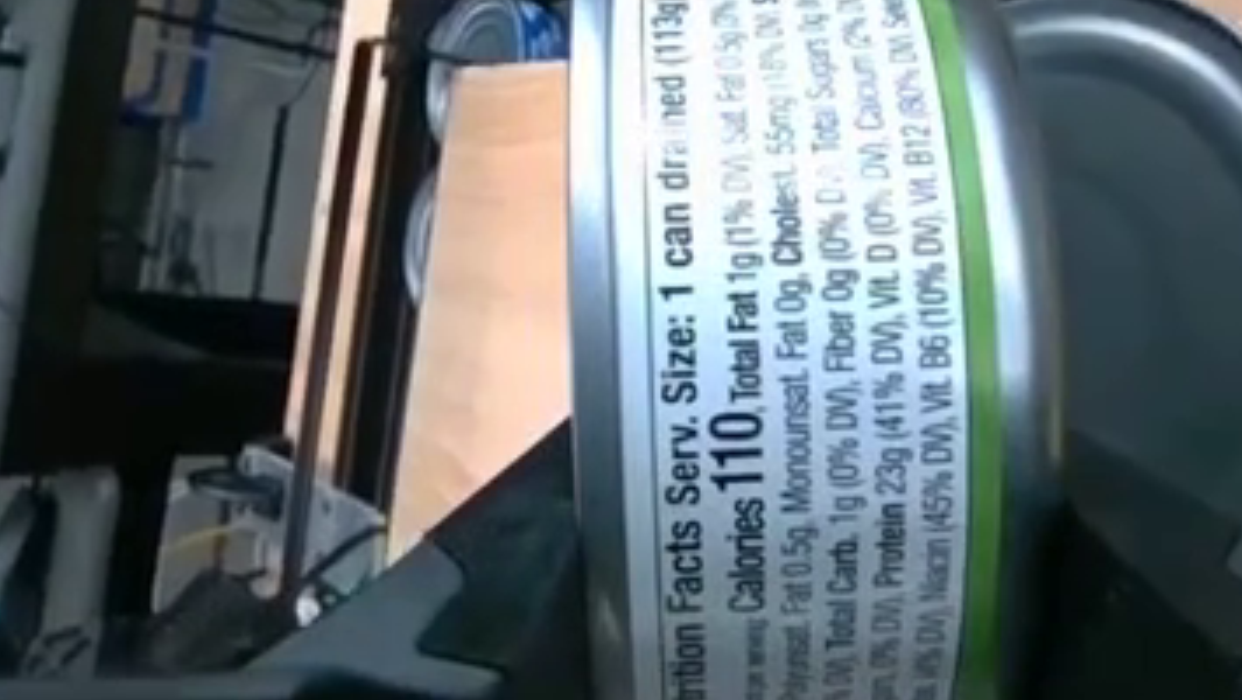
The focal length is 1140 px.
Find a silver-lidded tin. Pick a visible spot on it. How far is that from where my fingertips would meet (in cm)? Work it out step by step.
Where the fingertips would meet: at (818, 442), depth ≈ 10.9 cm
Silver-lidded tin: at (813, 274), depth ≈ 7.8 cm
Forward = object depth - fingertip depth = 7.8 - 10.9 = -3.1 cm
Right of the fingertips ≈ -0.3 cm
Down from the fingertips ≈ -1.7 cm
Total distance = √(forward² + right² + down²) = √((-3.1)² + (-0.3)² + (-1.7)²) = 3.5 cm
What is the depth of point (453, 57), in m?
0.610
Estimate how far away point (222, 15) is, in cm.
264.6
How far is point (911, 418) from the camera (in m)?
0.078
